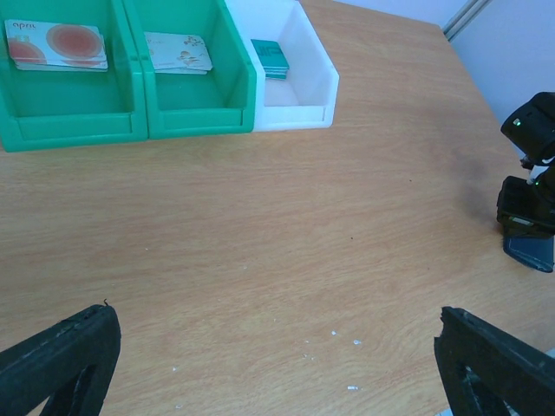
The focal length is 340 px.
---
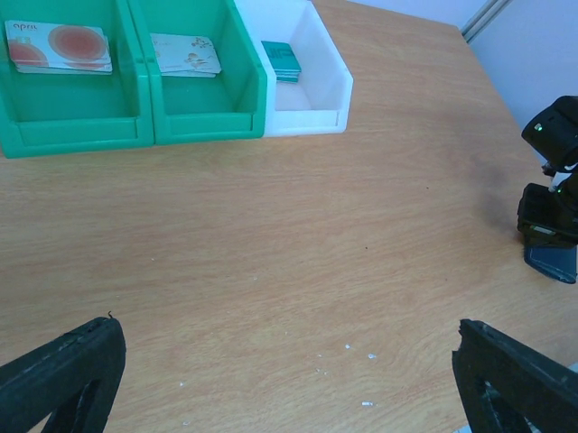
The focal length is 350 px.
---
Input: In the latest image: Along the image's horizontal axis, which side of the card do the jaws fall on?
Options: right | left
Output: right
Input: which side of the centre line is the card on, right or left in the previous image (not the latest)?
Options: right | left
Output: left
